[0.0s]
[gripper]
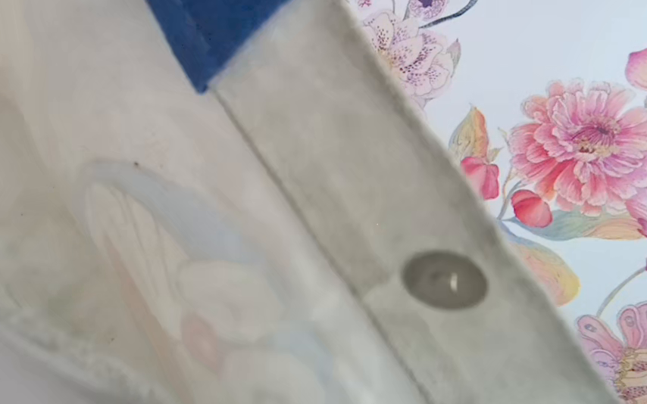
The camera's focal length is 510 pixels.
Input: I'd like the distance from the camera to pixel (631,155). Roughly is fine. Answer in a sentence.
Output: Seen from the camera, pixel (631,155) lies at a depth of 0.55 metres.
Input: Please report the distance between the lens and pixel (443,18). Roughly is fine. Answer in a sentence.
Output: The estimated depth of pixel (443,18) from the camera is 0.54 metres.
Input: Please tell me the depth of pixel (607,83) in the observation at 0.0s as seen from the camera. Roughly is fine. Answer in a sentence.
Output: The photo places pixel (607,83) in the observation at 0.0s at a depth of 0.54 metres.
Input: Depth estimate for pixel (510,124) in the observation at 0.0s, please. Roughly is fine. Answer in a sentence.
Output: Seen from the camera, pixel (510,124) in the observation at 0.0s lies at a depth of 0.56 metres.
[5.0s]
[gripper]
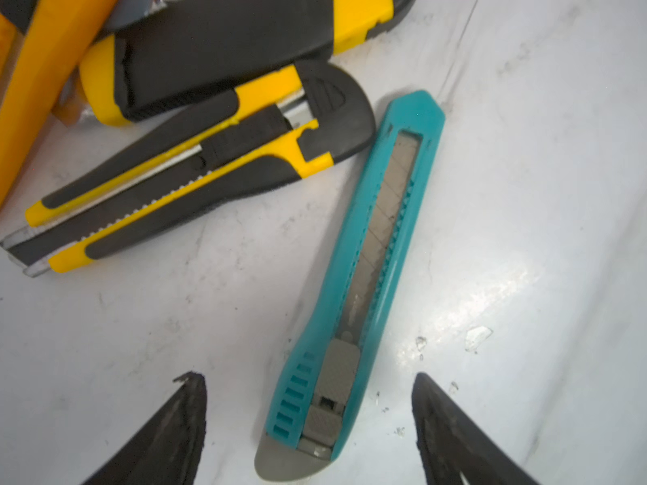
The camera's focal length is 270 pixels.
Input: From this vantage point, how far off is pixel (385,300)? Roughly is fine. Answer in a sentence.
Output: The estimated depth of pixel (385,300) from the camera is 0.11 metres.
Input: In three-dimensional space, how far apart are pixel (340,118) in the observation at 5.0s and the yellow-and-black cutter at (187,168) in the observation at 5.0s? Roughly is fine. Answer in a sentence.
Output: A string stretched from pixel (340,118) in the observation at 5.0s to the yellow-and-black cutter at (187,168) in the observation at 5.0s would measure 0.06 metres.
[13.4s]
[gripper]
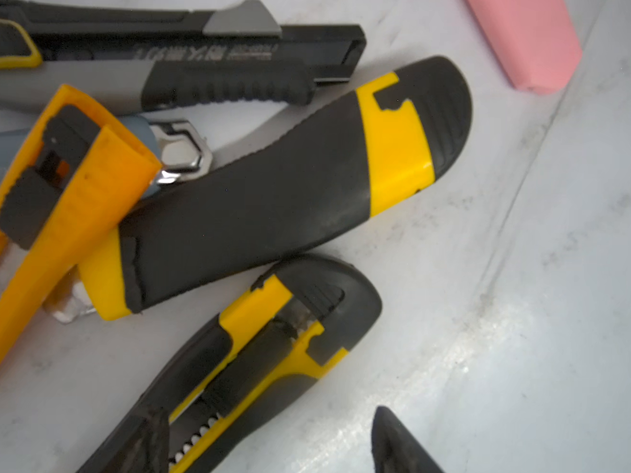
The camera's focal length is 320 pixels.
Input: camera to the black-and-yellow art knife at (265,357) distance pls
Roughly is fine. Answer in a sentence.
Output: Looking through the camera, the black-and-yellow art knife at (265,357) is about 0.10 metres away.
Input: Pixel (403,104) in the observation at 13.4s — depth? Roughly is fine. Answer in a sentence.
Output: From where the picture was taken, pixel (403,104) in the observation at 13.4s is about 0.11 metres away.
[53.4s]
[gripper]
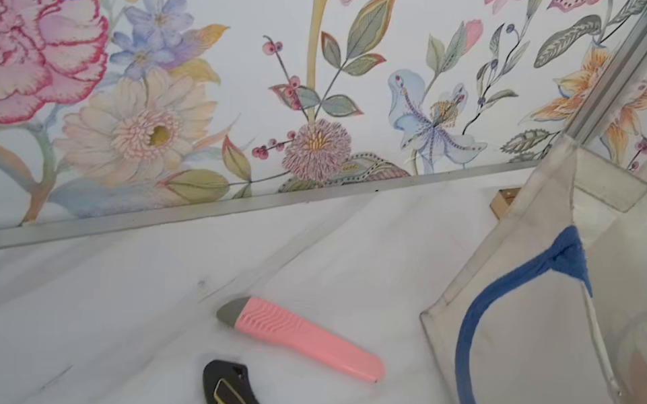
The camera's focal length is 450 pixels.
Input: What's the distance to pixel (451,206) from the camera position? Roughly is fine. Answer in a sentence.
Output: Relative to the camera, pixel (451,206) sits at a depth of 0.60 metres.
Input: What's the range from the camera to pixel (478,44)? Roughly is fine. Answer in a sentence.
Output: In camera coordinates, pixel (478,44) has a depth of 0.55 metres.
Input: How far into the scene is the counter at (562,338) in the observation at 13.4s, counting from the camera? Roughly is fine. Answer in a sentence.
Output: Along the camera's viewing axis, the counter at (562,338) in the observation at 13.4s is 0.14 metres out.
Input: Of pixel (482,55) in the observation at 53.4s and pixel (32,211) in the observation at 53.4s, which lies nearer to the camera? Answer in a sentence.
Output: Between pixel (482,55) in the observation at 53.4s and pixel (32,211) in the observation at 53.4s, the lens is nearest to pixel (32,211) in the observation at 53.4s.
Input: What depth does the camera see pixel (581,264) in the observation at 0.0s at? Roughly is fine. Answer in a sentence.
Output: Pixel (581,264) in the observation at 0.0s sits 0.58 metres from the camera.
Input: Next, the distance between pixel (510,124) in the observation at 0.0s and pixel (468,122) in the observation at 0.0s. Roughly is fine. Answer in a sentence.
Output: Taking depth into account, pixel (510,124) in the observation at 0.0s and pixel (468,122) in the observation at 0.0s are 0.04 metres apart.
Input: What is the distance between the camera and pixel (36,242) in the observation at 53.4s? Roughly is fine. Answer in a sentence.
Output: The distance from the camera to pixel (36,242) in the observation at 53.4s is 0.45 metres.
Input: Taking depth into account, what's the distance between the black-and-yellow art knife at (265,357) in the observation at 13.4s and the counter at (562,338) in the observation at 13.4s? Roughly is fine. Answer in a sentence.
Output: The straight-line distance between the black-and-yellow art knife at (265,357) in the observation at 13.4s and the counter at (562,338) in the observation at 13.4s is 0.11 metres.
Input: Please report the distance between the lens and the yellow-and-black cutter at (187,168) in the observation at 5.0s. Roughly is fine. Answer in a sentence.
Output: Seen from the camera, the yellow-and-black cutter at (187,168) in the observation at 5.0s lies at a depth of 0.10 metres.
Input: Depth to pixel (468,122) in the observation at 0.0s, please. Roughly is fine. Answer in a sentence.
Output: The photo places pixel (468,122) in the observation at 0.0s at a depth of 0.57 metres.
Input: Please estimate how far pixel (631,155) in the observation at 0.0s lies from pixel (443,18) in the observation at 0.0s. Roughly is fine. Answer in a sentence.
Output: Between pixel (631,155) in the observation at 0.0s and pixel (443,18) in the observation at 0.0s, the distance is 0.19 metres.
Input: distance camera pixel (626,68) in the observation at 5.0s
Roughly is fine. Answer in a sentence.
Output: Pixel (626,68) in the observation at 5.0s lies at roughly 0.12 metres from the camera.
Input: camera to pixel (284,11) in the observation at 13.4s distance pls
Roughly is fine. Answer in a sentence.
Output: The distance between the camera and pixel (284,11) in the observation at 13.4s comes out to 0.12 metres.
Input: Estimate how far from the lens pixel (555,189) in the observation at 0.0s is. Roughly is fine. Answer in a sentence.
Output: The camera is separated from pixel (555,189) in the observation at 0.0s by 0.57 metres.
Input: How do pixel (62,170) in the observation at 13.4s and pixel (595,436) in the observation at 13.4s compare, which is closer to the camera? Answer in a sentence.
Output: When pixel (62,170) in the observation at 13.4s and pixel (595,436) in the observation at 13.4s are compared by distance to the camera, the closer is pixel (62,170) in the observation at 13.4s.
